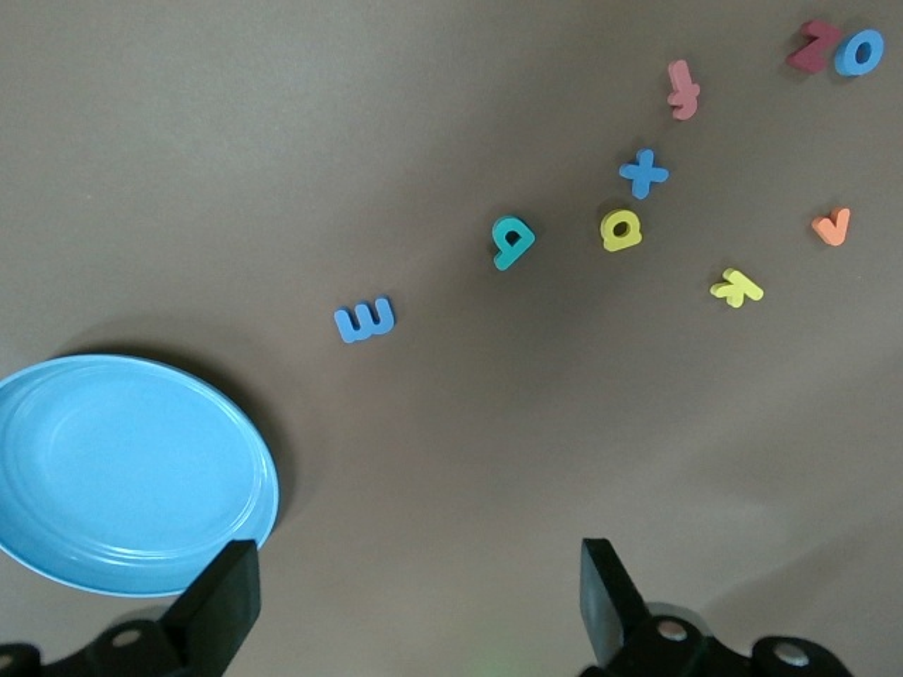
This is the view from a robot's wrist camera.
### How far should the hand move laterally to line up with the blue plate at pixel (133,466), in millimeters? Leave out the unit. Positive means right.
-215

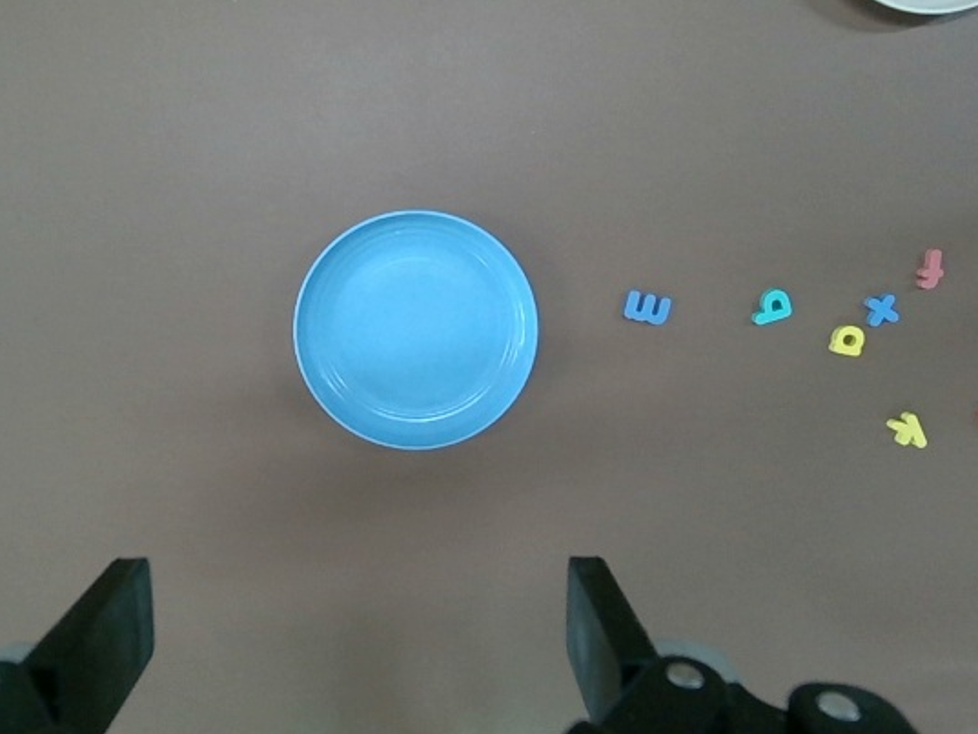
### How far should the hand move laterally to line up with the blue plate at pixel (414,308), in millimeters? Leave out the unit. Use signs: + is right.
16

